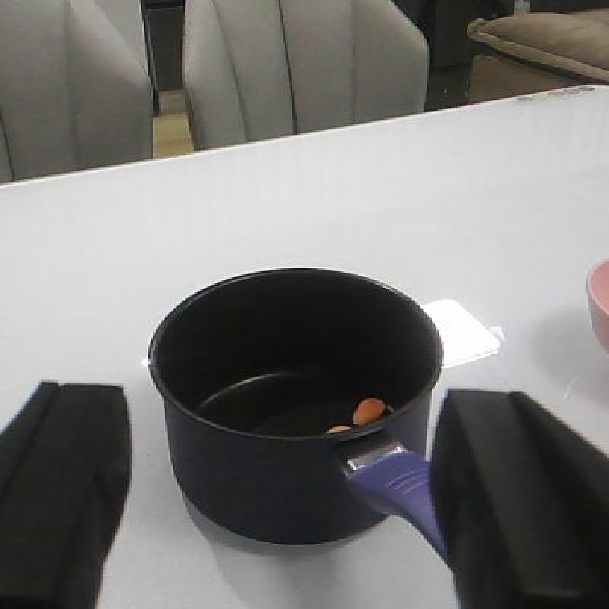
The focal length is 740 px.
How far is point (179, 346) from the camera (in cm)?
46.3
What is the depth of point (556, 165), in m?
0.862
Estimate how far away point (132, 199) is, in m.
0.824
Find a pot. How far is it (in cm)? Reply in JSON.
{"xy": [281, 494], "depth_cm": 38.4}
